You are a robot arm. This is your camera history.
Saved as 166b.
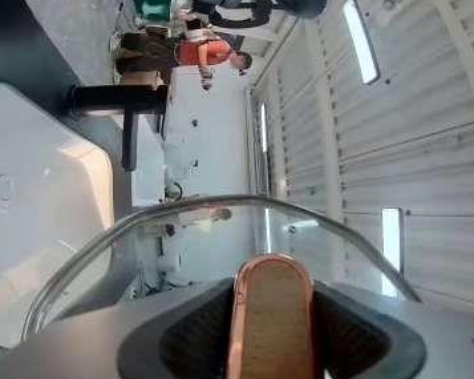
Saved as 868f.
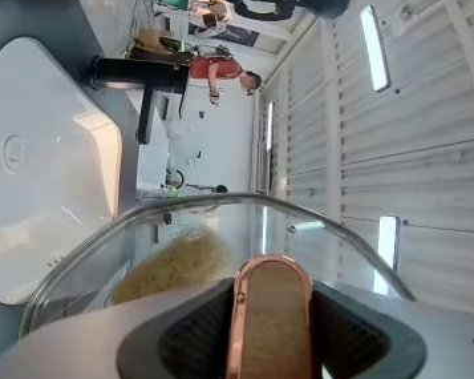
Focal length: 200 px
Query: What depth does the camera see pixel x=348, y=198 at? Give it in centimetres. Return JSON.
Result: {"result_cm": 229.7}
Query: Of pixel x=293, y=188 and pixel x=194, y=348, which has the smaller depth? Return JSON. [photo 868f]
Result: {"result": "pixel x=194, y=348"}
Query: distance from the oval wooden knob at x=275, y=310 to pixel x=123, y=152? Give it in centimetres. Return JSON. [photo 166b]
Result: {"result_cm": 33.5}
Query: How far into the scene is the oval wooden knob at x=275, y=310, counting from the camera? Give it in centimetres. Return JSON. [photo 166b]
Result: {"result_cm": 8.9}
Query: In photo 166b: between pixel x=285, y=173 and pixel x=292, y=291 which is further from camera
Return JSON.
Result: {"result": "pixel x=285, y=173"}
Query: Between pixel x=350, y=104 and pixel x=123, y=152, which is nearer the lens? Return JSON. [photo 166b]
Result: {"result": "pixel x=123, y=152"}
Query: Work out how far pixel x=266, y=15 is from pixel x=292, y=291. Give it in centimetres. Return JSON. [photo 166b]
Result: {"result_cm": 45.9}
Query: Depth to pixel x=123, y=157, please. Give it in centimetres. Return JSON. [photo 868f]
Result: {"result_cm": 55.4}
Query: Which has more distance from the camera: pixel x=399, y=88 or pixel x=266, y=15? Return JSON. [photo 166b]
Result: {"result": "pixel x=399, y=88"}
